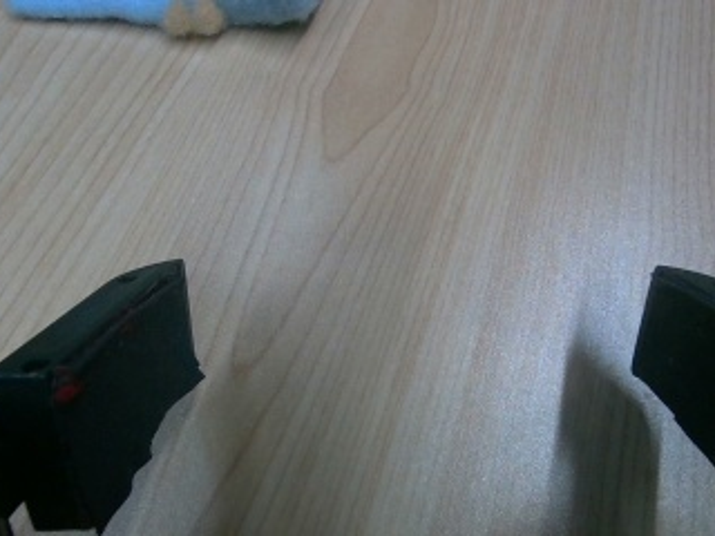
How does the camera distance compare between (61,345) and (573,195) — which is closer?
(61,345)

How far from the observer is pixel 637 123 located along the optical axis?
12.8 cm

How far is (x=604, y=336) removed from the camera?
102mm

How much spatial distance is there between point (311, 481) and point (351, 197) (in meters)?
0.065

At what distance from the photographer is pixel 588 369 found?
99 mm

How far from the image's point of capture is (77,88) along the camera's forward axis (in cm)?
14.4

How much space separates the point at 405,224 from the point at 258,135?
0.049 m

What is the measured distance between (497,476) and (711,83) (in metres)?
0.125

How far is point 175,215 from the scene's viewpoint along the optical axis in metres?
0.121

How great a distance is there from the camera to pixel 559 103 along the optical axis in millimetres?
132

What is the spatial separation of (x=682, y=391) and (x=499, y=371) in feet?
0.107

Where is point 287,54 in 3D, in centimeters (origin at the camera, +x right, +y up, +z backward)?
(-2.1, 6.5, -14.6)

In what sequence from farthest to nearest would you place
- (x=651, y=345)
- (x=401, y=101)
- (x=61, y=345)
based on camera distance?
(x=401, y=101), (x=651, y=345), (x=61, y=345)

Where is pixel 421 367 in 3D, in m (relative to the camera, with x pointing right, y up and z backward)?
(0.013, -0.021, -0.101)

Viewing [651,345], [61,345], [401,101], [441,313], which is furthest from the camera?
[401,101]

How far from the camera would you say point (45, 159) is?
132 millimetres

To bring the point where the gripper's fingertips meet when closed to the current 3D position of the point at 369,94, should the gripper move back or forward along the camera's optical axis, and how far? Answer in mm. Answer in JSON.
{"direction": "forward", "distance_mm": 25}

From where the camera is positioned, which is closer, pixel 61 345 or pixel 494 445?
pixel 61 345

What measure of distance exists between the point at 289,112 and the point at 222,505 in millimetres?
99

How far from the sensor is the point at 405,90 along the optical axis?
13.7 cm

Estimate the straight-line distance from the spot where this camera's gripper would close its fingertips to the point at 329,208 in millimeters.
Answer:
30

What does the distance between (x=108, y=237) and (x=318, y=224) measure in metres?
0.052

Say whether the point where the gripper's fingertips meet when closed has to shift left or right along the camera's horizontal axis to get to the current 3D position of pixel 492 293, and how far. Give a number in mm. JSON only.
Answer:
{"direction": "right", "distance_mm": 17}

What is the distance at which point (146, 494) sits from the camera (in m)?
0.092

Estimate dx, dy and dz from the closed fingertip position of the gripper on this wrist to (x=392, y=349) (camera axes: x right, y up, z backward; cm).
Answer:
(-0.5, -1.1, 1.0)

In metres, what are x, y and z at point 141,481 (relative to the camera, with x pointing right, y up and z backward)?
(-0.042, -0.041, -0.094)
